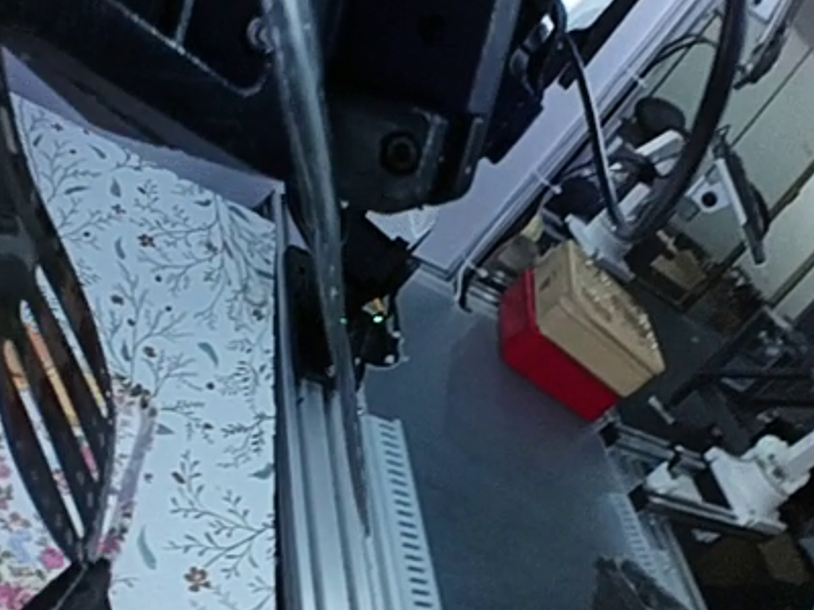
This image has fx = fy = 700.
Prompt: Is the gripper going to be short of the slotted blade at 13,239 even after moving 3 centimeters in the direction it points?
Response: Nope.

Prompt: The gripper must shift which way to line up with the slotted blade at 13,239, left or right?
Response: left

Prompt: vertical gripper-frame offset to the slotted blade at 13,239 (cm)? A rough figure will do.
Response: 5 up

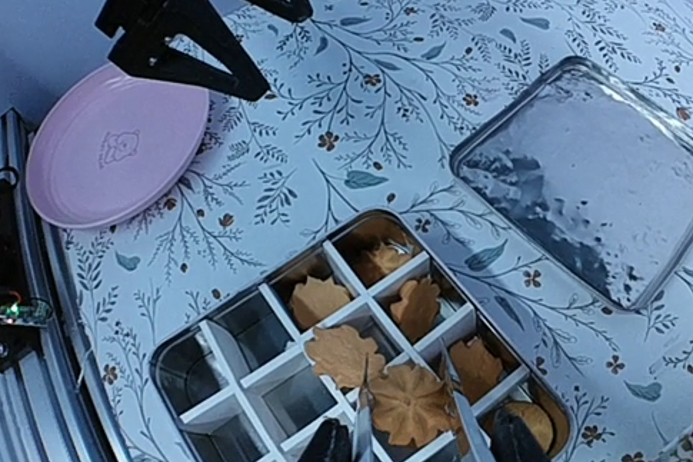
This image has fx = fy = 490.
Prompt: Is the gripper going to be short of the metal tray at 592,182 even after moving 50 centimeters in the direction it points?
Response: Nope.

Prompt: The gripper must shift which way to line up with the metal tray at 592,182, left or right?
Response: right

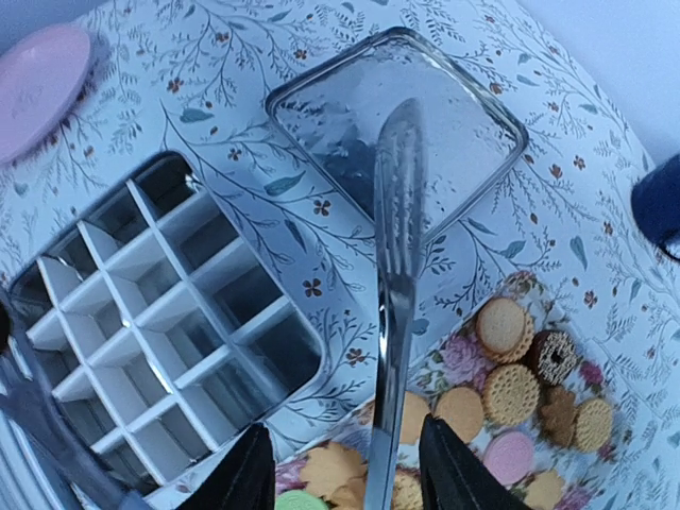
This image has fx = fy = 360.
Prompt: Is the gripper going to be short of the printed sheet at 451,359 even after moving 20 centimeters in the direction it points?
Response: Nope.

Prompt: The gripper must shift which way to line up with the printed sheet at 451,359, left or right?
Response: right

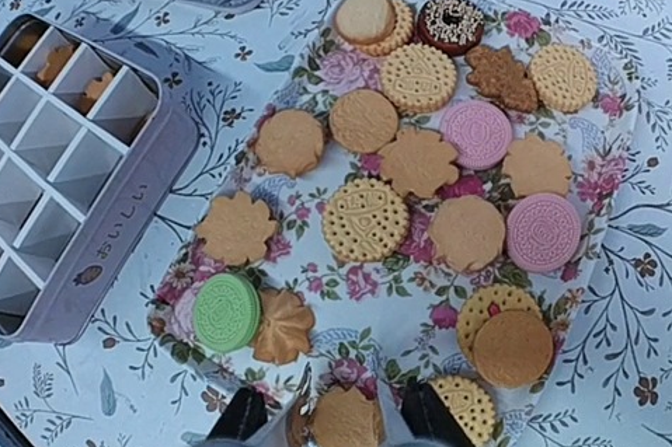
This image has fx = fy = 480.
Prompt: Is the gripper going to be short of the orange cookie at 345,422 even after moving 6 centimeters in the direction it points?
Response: Yep.

